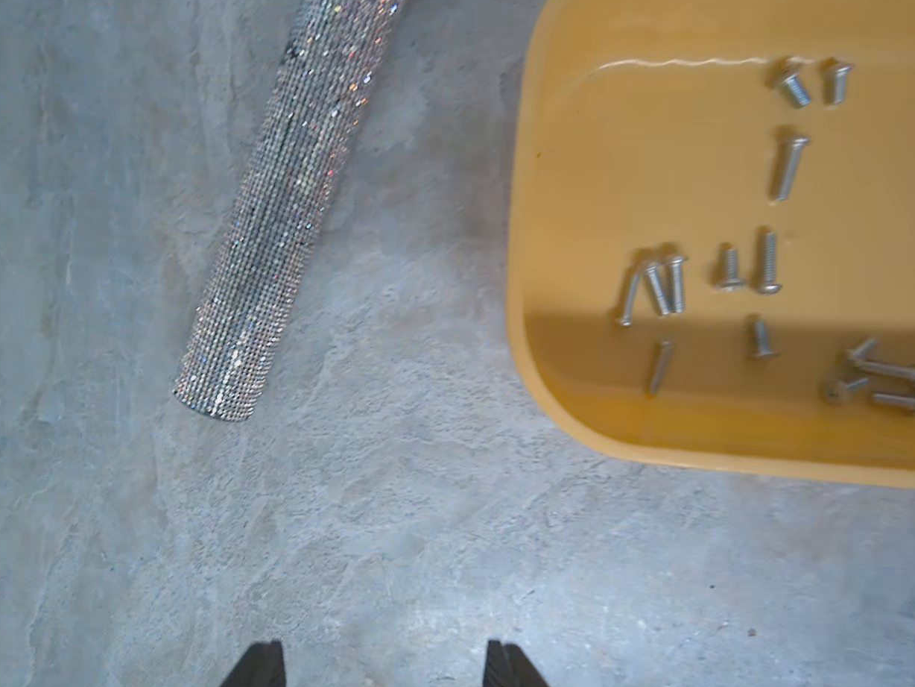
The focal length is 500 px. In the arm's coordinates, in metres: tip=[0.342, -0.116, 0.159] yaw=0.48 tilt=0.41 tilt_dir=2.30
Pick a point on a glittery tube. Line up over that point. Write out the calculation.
Glittery tube: pixel (349, 14)
Spot straight below the gripper: (422, 459)
Gap right in the picture: about -0.026 m
Gap up in the picture: about 0.170 m
Picture right, in the arm's axes = (cos(yaw), sin(yaw)) = (cos(0.48), sin(0.48)) = (0.887, 0.462)
Picture up, in the arm's axes = (-sin(yaw), cos(yaw)) = (-0.462, 0.887)
Move = gap right * picture right + gap up * picture up = -0.026 * (0.887, 0.462) + 0.170 * (-0.462, 0.887) = (-0.102, 0.139) m
Target = tip + move = (0.342, -0.116) + (-0.102, 0.139) = (0.240, 0.023) m
Distance to move = sqrt((-0.102)^2 + 0.139^2) = 0.172 m
Already lined up (within 0.02 m)? 0.172 >= 0.02, so no
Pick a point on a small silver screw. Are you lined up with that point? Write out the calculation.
Small silver screw: pixel (835, 73)
Spot straight below the gripper: (422, 459)
Gap right in the picture: about 0.163 m
Gap up in the picture: about 0.152 m
Picture right, in the arm's axes = (cos(yaw), sin(yaw)) = (cos(0.48), sin(0.48)) = (0.887, 0.462)
Picture up, in the arm's axes = (-sin(yaw), cos(yaw)) = (-0.462, 0.887)
Move = gap right * picture right + gap up * picture up = 0.163 * (0.887, 0.462) + 0.152 * (-0.462, 0.887) = (0.074, 0.210) m
Target = tip + move = (0.342, -0.116) + (0.074, 0.210) = (0.416, 0.094) m
Distance to move = sqrt(0.074^2 + 0.210^2) = 0.223 m
Lined up (within 0.02 m)? 0.223 >= 0.02, so no
